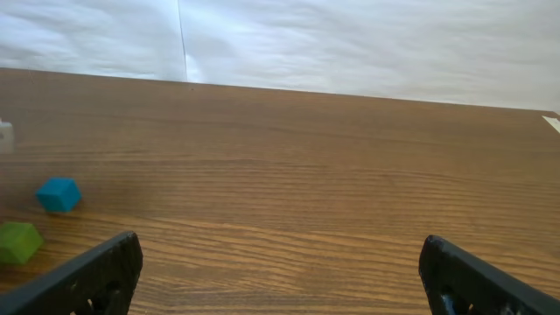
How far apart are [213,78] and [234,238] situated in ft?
1.390

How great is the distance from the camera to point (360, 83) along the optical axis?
1.974 ft

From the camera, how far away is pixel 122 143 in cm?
42.8

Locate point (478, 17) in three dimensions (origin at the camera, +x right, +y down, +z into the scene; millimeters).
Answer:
(358, -257, 511)

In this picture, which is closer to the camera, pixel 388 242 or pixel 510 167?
pixel 388 242

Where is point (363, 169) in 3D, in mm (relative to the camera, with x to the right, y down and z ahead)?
(120, 12, 405)

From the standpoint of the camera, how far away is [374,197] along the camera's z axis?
35.9 cm

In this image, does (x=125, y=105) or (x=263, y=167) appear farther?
(x=125, y=105)

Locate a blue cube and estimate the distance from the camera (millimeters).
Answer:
(59, 194), 306 millimeters

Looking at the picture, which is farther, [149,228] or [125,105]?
[125,105]

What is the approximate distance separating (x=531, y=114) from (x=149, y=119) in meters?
0.748

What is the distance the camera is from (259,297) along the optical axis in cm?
24.9

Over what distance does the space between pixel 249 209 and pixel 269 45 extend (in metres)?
0.373

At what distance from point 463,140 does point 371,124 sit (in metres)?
0.155

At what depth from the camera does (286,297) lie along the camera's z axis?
0.822 feet

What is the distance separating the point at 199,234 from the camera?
300mm

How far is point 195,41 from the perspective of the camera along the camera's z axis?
576 mm

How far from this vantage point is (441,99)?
0.607m
